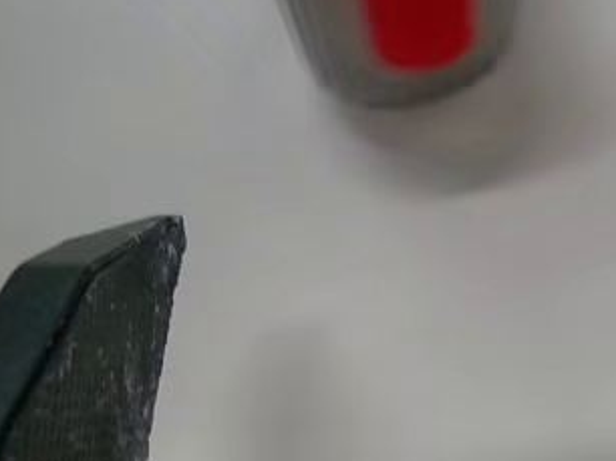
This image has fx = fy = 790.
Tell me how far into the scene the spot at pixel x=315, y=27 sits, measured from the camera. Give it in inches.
6
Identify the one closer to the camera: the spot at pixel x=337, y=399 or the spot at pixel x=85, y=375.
spot at pixel x=85, y=375
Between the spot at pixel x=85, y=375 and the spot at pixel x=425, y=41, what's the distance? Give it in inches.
4
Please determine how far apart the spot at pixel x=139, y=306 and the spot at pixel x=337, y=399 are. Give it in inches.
2
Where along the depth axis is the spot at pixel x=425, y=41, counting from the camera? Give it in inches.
5
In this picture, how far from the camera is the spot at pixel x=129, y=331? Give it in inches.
3
